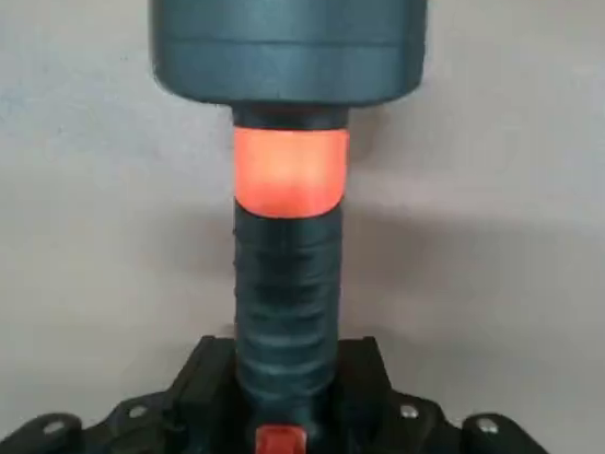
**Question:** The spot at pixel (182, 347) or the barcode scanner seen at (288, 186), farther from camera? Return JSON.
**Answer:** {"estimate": "spot at pixel (182, 347)"}

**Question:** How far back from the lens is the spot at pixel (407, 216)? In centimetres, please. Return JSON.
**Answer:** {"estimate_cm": 17.9}

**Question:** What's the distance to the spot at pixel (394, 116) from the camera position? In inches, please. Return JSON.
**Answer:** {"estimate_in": 6.8}

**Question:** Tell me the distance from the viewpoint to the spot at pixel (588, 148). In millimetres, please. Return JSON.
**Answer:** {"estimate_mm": 172}

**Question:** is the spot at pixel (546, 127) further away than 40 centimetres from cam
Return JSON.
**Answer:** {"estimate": false}

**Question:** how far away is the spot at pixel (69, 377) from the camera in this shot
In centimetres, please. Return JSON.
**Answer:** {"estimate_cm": 19.6}

